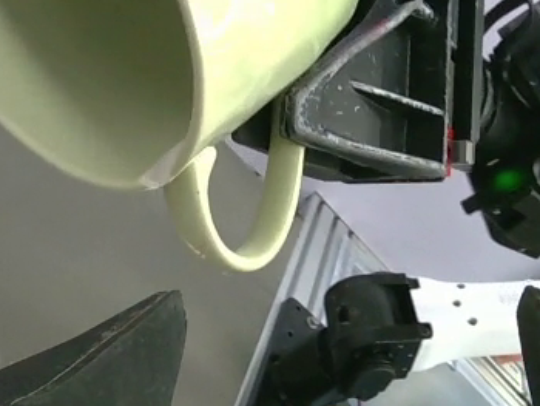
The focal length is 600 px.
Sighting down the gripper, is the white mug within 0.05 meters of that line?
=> no
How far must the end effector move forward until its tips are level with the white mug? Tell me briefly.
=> Around 0.078 meters forward.
